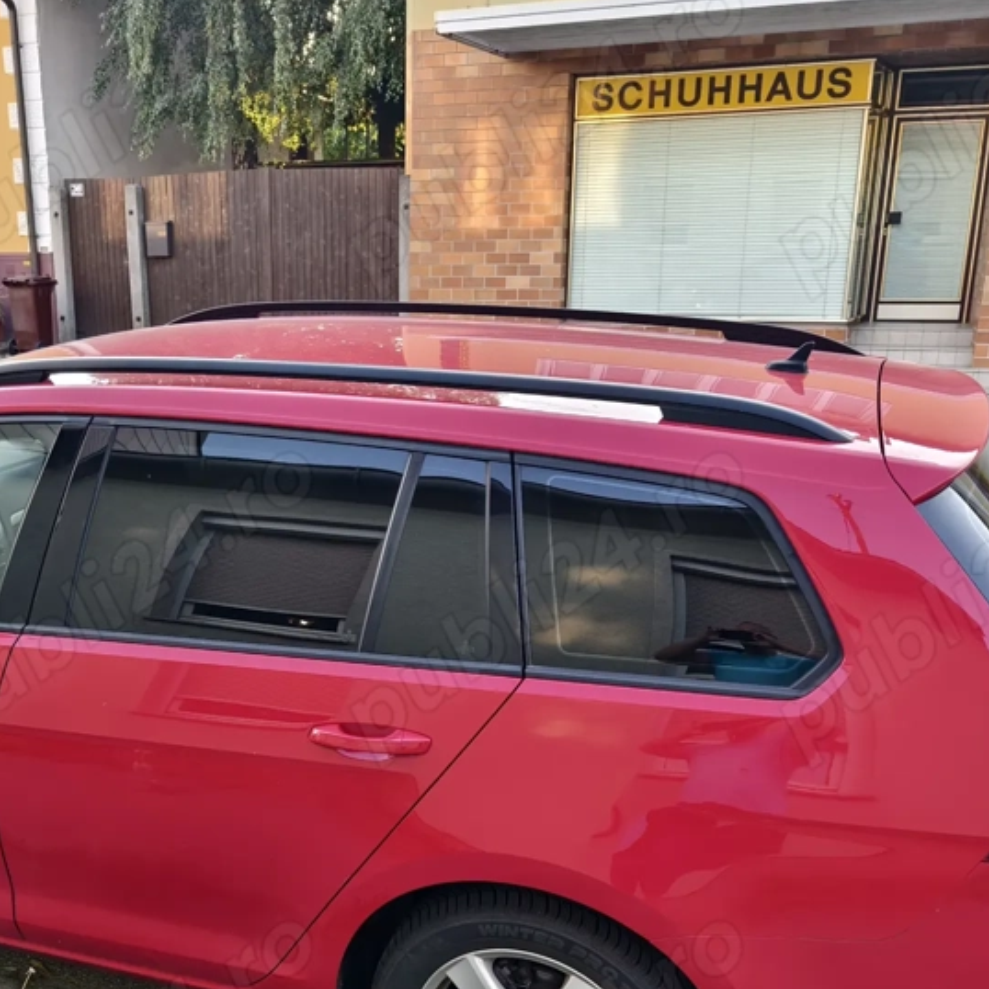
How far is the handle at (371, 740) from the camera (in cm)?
207.3
